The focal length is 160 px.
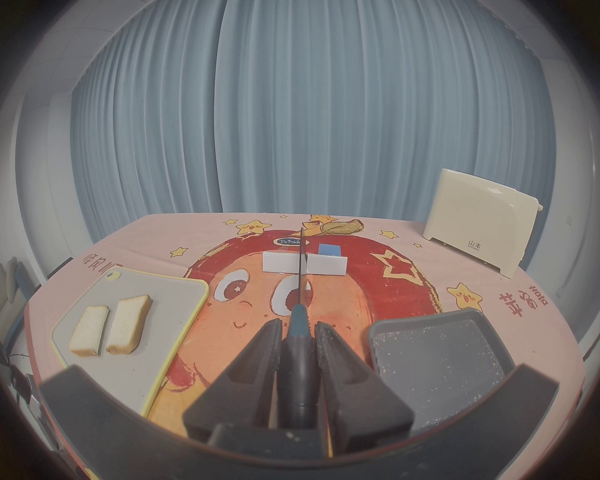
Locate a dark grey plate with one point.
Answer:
(437,362)

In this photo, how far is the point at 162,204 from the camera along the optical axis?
3.437 feet

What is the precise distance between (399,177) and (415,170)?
0.134 m

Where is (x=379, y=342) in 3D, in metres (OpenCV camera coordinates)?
(0.069, 0.090, 0.119)

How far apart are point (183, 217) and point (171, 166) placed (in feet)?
2.728

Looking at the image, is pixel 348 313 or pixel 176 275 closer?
pixel 348 313

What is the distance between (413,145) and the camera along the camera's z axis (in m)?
0.703

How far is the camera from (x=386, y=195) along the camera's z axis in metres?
0.852

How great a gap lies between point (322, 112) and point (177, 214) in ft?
2.653

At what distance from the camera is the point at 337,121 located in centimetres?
70.2

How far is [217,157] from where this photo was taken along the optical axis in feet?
2.614

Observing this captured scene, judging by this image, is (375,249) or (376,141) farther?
(376,141)

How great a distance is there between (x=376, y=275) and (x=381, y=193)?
2.624 feet

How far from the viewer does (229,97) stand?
672 millimetres

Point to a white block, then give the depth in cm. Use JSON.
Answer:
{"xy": [281, 262], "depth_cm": 22.1}

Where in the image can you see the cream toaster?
[481,221]

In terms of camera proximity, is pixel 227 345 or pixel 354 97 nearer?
pixel 227 345

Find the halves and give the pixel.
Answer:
[88, 328]

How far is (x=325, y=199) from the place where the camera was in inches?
35.31

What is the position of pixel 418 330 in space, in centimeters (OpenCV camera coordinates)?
(11.6, 8.8, 12.5)

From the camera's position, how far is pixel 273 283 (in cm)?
20.4
